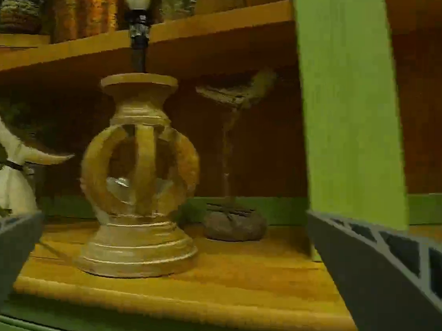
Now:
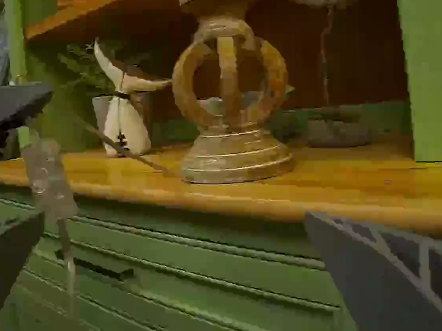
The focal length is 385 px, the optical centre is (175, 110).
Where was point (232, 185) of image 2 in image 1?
[138, 280]
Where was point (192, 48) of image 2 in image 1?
[109, 132]
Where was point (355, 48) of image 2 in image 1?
[250, 144]
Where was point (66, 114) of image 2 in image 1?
out of view
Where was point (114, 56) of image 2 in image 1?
[11, 122]
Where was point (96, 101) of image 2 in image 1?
out of view
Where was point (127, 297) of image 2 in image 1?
out of view
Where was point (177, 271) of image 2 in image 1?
out of view
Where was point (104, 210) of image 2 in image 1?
out of view
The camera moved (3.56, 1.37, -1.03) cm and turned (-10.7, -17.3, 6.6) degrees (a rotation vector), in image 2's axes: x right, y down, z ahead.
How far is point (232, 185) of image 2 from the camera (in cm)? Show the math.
Match in image 1: (138, 280)
Lens distortion: small
Corrected for the turn = (138, 280) rotated by (10.7, 17.3, -6.6) degrees = (269, 199)
Parallax in x = 269 − 232 = 37 px
Pixels from centre = 269 − 175 = 94 px
Depth = (focal length × move right − pixels from centre × move ahead) ÷ parallax = (385 × 3.56 − 94 × (-1.03)) ÷ 37 = (1370.6 − (-96.82)) ÷ 37 = 1467.42 ÷ 37 = 39.7 cm
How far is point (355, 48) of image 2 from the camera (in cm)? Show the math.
Match in image 1: (250, 144)
Lens distortion: too large to triangulate
Depth by eye ≈ 66.9 cm
